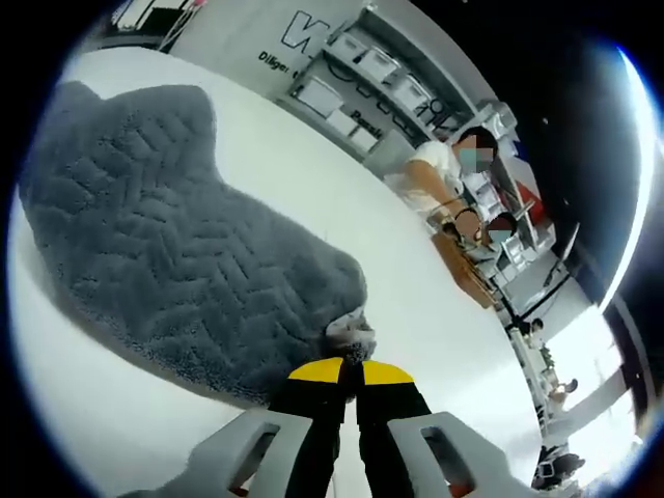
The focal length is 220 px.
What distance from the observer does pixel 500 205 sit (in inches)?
89.42

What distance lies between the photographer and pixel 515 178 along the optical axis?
8.616 feet

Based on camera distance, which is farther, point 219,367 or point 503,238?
point 503,238

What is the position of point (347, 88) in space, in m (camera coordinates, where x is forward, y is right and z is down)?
(1.824, 0.036, -1.806)

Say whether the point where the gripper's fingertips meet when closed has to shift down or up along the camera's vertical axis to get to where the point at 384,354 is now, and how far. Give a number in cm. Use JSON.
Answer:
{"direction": "down", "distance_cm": 3.5}

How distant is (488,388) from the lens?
30.3 centimetres

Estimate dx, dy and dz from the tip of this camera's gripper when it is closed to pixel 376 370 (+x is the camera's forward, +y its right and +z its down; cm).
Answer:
(-3.5, 0.4, -0.2)

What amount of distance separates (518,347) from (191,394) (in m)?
2.709

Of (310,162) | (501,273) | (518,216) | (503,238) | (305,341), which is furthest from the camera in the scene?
(501,273)

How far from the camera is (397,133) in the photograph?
1.179 metres

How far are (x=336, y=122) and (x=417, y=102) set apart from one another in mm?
754

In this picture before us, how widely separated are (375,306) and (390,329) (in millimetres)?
30

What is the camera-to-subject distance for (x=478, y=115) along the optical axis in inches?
57.52

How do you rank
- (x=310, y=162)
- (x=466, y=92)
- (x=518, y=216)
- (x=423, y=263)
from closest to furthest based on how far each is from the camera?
(x=310, y=162) < (x=423, y=263) < (x=466, y=92) < (x=518, y=216)

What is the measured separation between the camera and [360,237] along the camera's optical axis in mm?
328

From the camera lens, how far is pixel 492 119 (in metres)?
1.531

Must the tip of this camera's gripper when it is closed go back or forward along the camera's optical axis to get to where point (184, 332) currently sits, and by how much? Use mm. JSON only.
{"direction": "back", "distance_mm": 49}

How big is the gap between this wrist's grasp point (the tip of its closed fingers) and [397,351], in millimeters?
99

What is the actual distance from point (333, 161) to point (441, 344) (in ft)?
1.625

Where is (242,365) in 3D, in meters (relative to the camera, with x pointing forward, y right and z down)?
(0.093, -0.051, 0.054)

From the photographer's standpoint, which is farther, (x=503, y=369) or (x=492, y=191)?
(x=492, y=191)

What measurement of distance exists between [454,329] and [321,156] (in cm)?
48.5

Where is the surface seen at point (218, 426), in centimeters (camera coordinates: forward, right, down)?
(7.0, -6.1, 8.2)

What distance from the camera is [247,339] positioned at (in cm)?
10.1

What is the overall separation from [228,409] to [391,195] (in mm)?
813

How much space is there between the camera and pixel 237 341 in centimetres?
9.7
